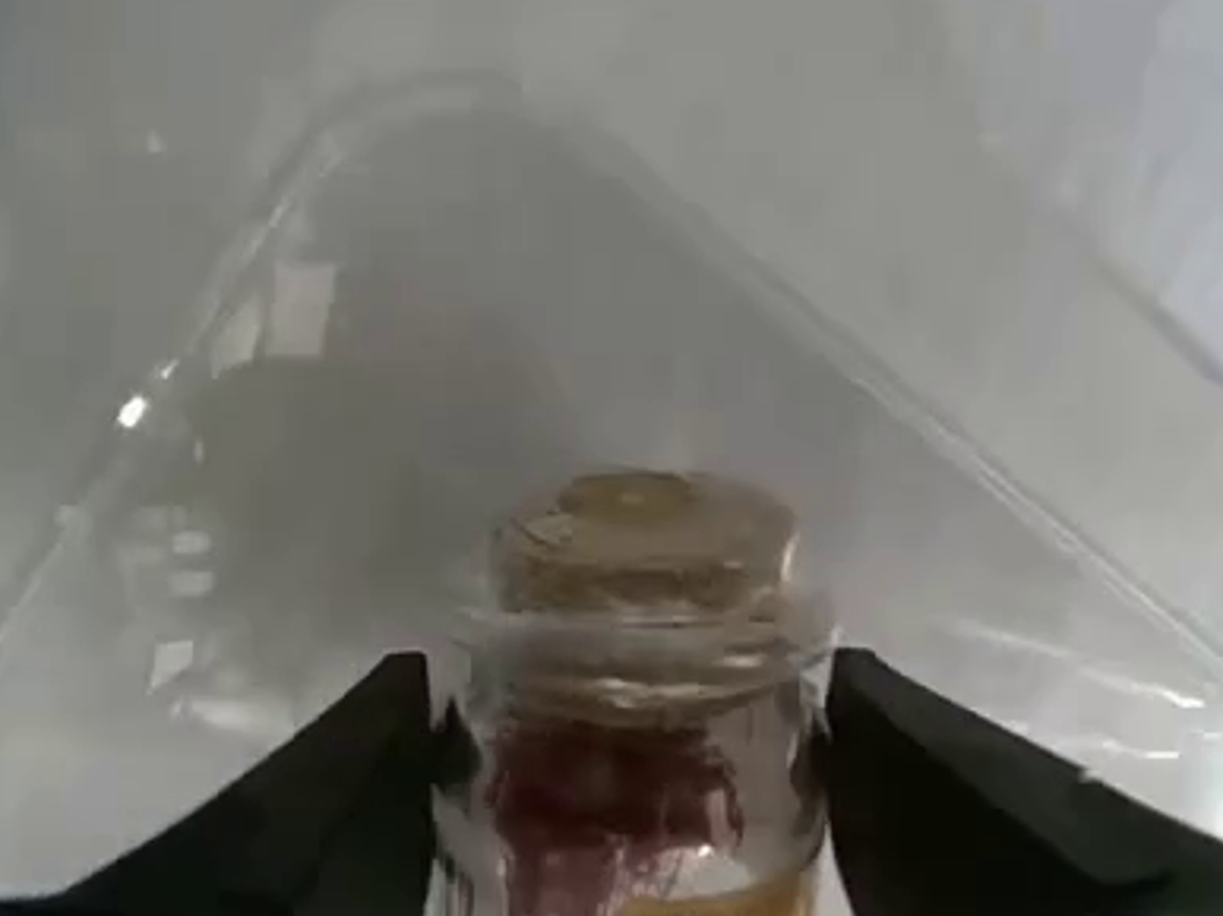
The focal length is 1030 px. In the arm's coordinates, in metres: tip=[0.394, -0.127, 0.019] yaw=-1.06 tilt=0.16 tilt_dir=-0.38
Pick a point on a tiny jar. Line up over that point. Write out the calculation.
Tiny jar: at (630, 797)
Going straight down, the gripper lands at: (640, 694)
Error right in the image ≈ -0.006 m
Error up in the image ≈ 0.001 m
Image right, in the arm's axes = (cos(yaw), sin(yaw)) = (cos(-1.06), sin(-1.06)) = (0.489, -0.872)
Image up, in the arm's axes = (-sin(yaw), cos(yaw)) = (0.872, 0.489)
Move = error right * image right + error up * image up = -0.006 * (0.489, -0.872) + 0.001 * (0.872, 0.489) = (-0.002, 0.006) m
Target = tip + move = (0.394, -0.127) + (-0.002, 0.006) = (0.392, -0.121) m
Length of the move = sqrt((-0.002)^2 + 0.006^2) = 0.006 m
Lined up to begin with (within 0.02 m)? 0.006 < 0.02, so yes
